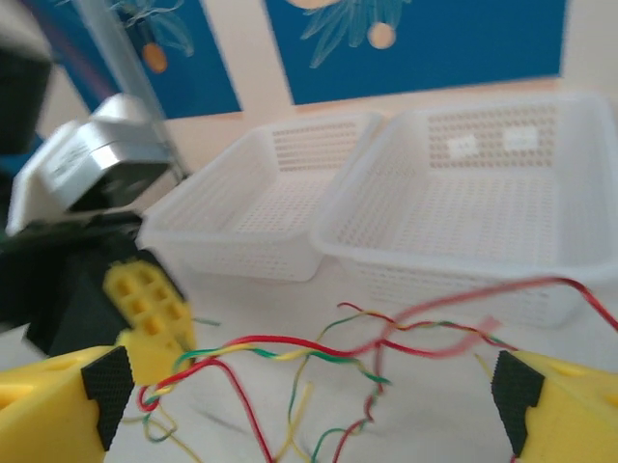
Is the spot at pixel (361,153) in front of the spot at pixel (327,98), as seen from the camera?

yep

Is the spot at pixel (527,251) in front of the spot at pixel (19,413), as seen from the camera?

nope

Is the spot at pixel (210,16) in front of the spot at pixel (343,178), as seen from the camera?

nope

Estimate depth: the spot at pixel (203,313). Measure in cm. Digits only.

49

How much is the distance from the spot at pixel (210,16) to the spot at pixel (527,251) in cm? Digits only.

63

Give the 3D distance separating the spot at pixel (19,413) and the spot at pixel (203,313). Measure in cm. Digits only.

44

